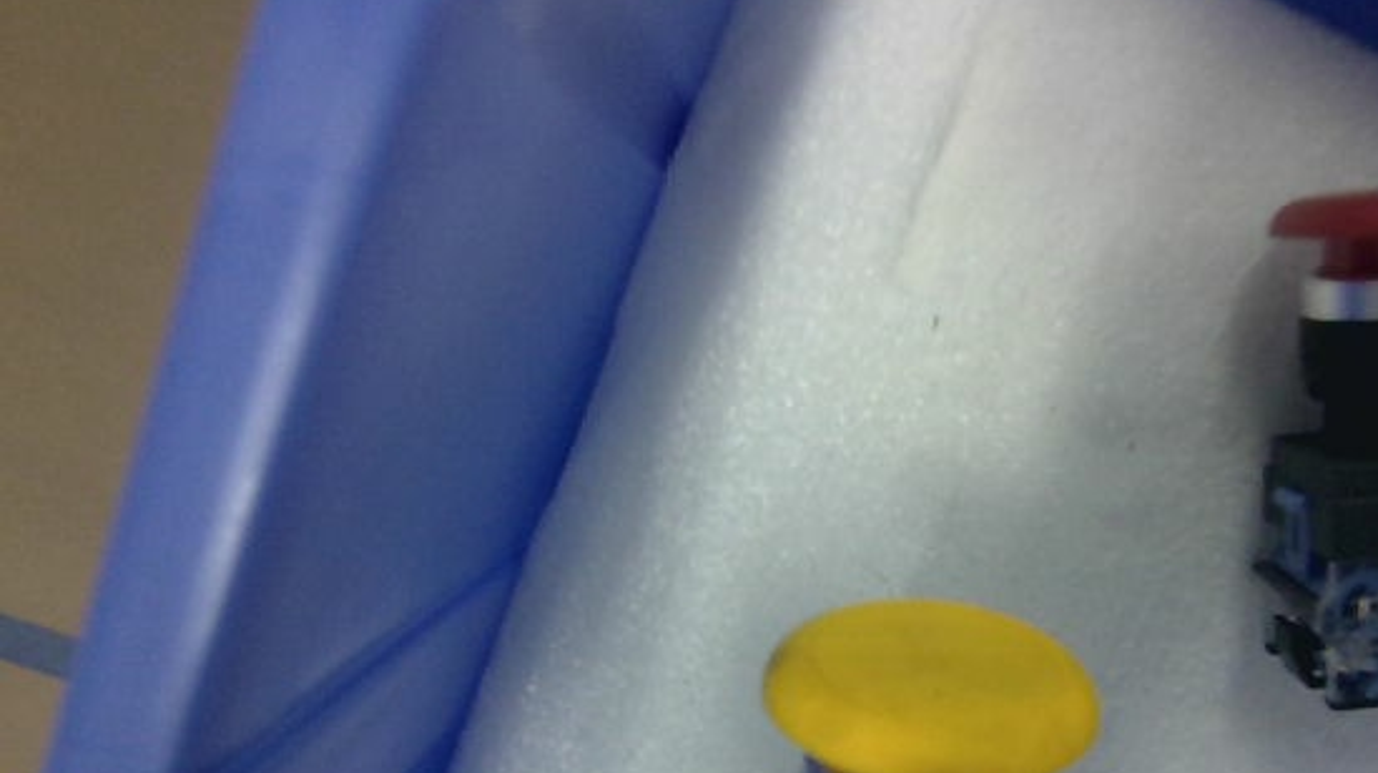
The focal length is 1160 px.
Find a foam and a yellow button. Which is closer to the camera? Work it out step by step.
Foam: pixel (957, 345), depth ≈ 19.2 cm
Yellow button: pixel (950, 701), depth ≈ 12.5 cm
Comparison: 12.5 < 19.2
Closer to the camera: yellow button
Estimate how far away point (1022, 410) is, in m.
0.194
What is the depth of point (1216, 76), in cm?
18.8
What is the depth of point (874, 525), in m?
0.197
